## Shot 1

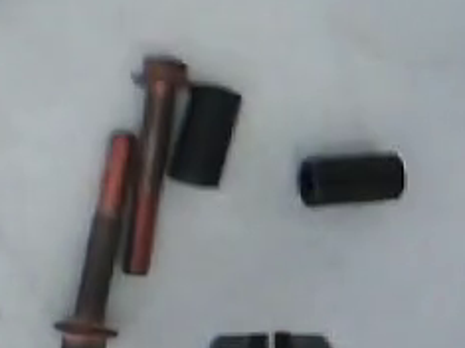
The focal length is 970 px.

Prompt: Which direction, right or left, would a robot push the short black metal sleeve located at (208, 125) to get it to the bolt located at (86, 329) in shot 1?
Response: left

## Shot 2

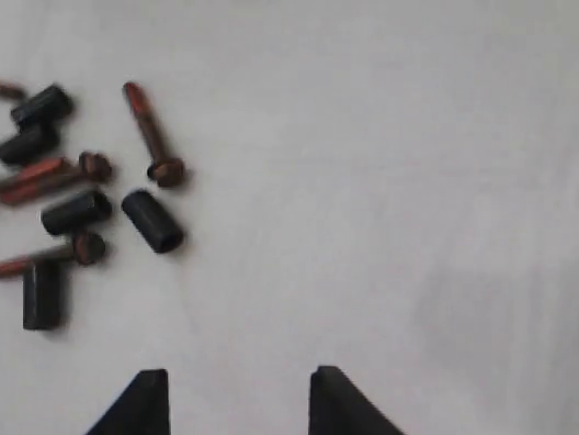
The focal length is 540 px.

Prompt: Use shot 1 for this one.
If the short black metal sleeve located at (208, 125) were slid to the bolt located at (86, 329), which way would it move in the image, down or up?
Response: down

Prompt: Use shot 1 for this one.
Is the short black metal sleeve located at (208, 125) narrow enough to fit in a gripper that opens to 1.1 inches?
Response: yes

